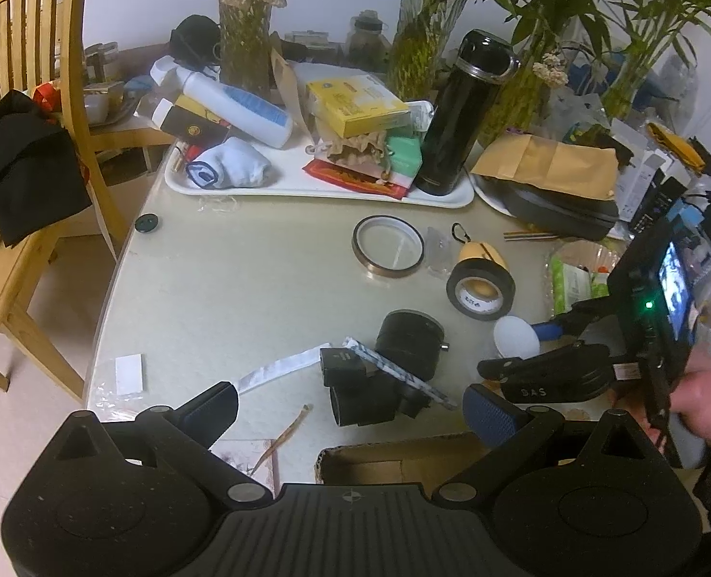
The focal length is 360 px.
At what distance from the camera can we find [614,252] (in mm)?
514

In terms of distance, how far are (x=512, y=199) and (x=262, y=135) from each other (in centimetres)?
36.1

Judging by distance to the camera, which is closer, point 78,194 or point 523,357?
point 523,357

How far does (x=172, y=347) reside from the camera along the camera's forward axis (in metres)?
0.301

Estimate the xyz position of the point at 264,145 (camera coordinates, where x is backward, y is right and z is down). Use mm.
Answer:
(-484, -132, -212)

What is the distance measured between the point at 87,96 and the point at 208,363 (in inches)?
29.78

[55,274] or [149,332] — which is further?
[55,274]

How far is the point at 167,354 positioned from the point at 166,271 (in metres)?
0.098

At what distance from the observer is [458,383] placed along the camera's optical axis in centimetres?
33.5

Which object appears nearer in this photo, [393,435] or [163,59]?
[393,435]

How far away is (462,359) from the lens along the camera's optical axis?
35.3cm

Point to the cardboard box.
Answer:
(402, 458)

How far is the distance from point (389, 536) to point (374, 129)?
0.438m

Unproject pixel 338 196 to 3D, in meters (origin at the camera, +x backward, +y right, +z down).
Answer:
(-0.432, -0.021, -0.114)

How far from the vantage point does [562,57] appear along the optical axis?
0.362 meters

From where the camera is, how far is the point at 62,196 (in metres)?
0.415

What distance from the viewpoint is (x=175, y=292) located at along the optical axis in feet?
1.096

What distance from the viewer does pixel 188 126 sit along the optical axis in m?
0.414
